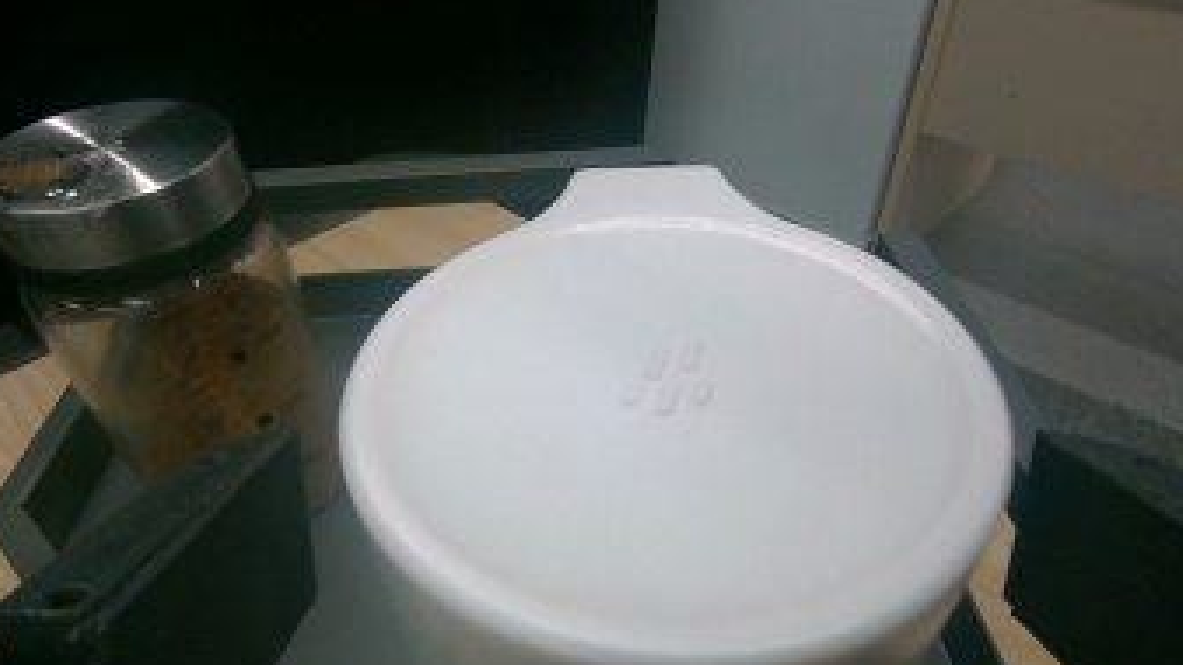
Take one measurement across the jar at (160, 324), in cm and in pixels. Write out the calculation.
True size: about 5.6 cm
Edges: (67, 371), (289, 260)
Apparent size = sqrt((289 - 67)^2 + (371 - 260)^2) = 248 px
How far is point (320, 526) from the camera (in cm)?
22.2
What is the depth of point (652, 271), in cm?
8.2
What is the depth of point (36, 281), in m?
0.158
